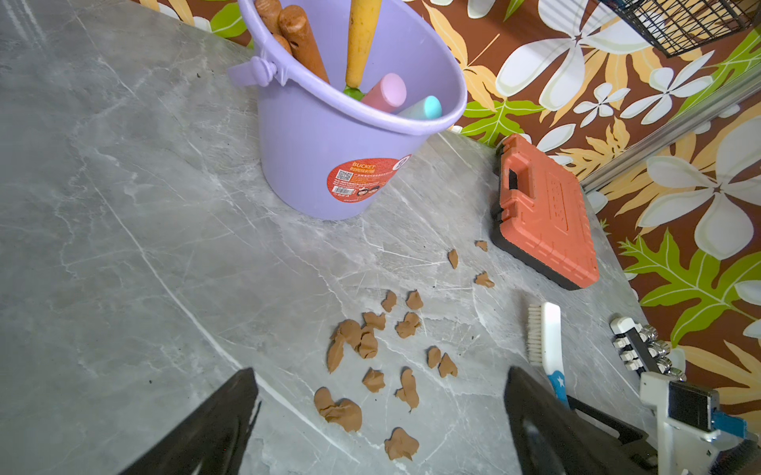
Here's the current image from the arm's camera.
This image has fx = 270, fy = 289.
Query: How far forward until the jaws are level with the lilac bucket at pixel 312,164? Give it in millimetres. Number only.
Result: 185
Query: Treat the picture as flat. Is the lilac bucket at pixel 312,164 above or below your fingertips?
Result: above
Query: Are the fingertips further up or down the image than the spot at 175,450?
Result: up
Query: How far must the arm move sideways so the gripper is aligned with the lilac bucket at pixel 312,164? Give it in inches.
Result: left 2.4
